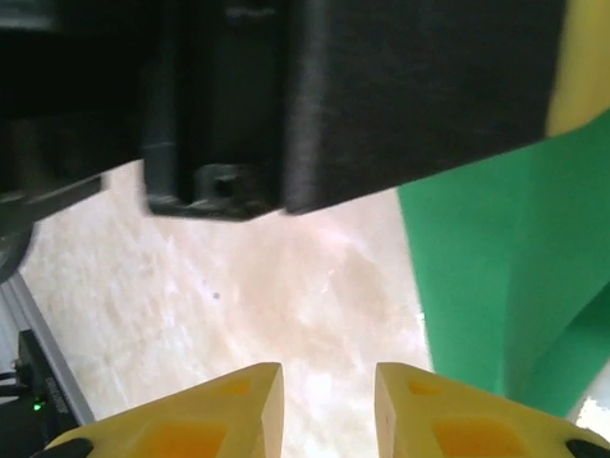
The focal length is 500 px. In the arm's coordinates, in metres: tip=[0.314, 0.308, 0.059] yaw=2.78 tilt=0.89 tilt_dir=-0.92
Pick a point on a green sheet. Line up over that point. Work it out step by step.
Green sheet: pixel (536, 232)
Spot straight below the gripper: (472, 329)
Gap right in the picture: about 0.018 m
Gap up in the picture: about 0.027 m
Picture right, in the arm's axes = (cos(yaw), sin(yaw)) = (cos(2.78), sin(2.78)) = (-0.935, 0.354)
Picture up, in the arm's axes = (-sin(yaw), cos(yaw)) = (-0.354, -0.935)
Move = gap right * picture right + gap up * picture up = 0.018 * (-0.935, 0.354) + 0.027 * (-0.354, -0.935) = (-0.026, -0.019) m
Goal = tip + move = (0.314, 0.308) + (-0.026, -0.019) = (0.288, 0.289) m
Length of the move = sqrt((-0.026)^2 + (-0.019)^2) = 0.032 m
Lined up already (within 0.02 m)? 0.032 >= 0.02, so no
